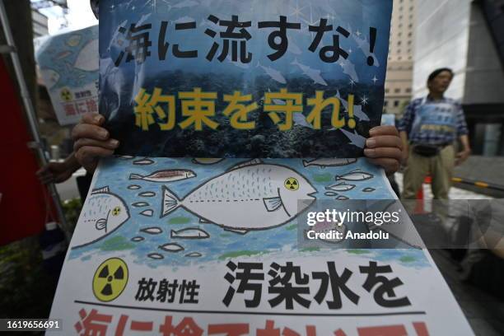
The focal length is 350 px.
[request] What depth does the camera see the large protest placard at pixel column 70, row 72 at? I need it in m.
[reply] 1.81
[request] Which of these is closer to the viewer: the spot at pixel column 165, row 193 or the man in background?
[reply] spot at pixel column 165, row 193
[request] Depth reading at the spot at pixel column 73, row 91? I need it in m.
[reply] 1.81
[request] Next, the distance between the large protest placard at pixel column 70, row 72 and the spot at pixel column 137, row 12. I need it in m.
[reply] 1.03
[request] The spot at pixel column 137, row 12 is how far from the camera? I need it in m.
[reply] 1.00
